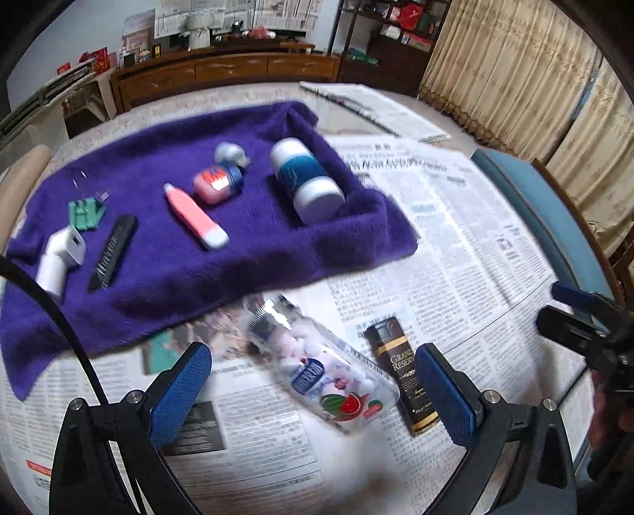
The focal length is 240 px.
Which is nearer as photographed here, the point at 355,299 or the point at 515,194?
the point at 355,299

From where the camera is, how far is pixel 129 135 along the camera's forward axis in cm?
18.3

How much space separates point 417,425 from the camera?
119 millimetres

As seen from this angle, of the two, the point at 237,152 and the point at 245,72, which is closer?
the point at 237,152

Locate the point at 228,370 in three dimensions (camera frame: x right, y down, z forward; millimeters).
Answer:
(-50, 55, 128)

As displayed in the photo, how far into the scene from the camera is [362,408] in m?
0.102

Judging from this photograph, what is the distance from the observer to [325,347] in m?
0.112

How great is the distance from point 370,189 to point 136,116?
1.461 ft

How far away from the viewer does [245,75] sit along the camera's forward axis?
135.5cm

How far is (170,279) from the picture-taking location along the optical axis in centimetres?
11.3

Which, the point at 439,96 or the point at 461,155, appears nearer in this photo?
the point at 461,155

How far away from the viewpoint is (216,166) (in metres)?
0.181

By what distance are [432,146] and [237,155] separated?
0.316 m

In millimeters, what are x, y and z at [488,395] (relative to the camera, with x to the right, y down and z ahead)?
(62, 42, 62)

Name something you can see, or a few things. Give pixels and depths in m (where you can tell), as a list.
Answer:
- small pink jar [218,182]: 0.172 m
- pink tube [196,216]: 0.161 m
- clear candy bottle [321,372]
- purple towel [198,262]: 0.119 m
- black comb-like bar [113,254]: 0.135 m
- wooden cabinet [226,71]

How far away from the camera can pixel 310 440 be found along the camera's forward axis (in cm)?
11.5

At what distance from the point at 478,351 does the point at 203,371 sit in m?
0.196

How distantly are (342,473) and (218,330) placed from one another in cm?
11.5
